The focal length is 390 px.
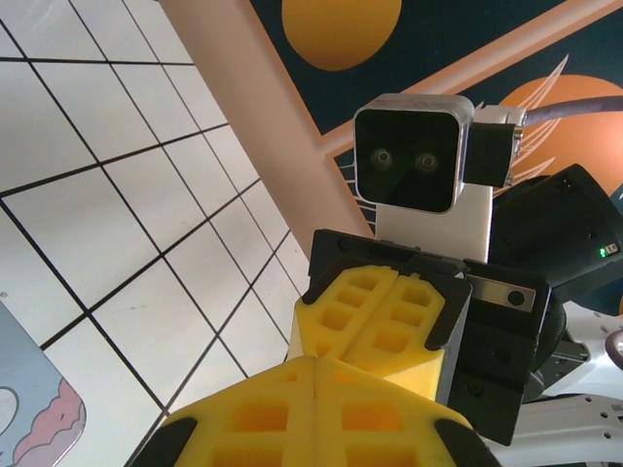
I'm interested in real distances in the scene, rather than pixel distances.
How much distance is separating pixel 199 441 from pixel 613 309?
81.8cm

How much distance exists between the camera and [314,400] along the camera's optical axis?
70 millimetres

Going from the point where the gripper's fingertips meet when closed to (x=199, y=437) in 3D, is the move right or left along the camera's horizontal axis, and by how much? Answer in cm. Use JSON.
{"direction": "left", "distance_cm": 1.8}

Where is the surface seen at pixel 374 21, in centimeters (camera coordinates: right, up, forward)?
(9.6, 31.8, 56.8)

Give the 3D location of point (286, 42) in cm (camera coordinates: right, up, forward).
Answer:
(-3.6, 30.5, 60.4)

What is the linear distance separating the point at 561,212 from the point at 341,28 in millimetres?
494

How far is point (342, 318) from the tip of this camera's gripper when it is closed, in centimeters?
3.4

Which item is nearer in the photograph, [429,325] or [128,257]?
[429,325]

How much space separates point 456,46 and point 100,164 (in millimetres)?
501

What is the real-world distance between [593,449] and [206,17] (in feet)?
2.434

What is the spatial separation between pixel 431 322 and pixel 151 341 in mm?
275

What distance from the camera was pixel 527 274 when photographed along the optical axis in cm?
15.5

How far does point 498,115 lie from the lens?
0.142m

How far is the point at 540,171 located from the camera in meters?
0.598

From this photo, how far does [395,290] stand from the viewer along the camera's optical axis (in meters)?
0.135

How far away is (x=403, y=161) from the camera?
0.141m

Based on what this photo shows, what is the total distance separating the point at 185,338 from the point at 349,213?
402mm

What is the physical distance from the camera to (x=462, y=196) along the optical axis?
0.152m

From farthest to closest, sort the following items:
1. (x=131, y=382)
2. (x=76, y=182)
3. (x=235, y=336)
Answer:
(x=235, y=336)
(x=76, y=182)
(x=131, y=382)

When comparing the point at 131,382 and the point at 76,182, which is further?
the point at 76,182

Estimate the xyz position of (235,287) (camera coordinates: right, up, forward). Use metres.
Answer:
(-0.089, -0.062, 0.459)

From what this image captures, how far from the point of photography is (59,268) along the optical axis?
279 millimetres

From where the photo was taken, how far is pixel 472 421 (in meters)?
0.155

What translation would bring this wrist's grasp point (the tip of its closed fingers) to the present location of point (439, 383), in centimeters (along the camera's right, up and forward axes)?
(3.6, -0.9, 1.7)

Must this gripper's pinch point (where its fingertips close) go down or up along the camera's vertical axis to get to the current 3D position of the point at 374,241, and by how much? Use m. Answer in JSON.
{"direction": "up", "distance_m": 0.031}

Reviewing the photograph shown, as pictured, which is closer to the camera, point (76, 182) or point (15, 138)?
point (15, 138)

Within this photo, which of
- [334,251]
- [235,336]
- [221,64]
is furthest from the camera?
[221,64]
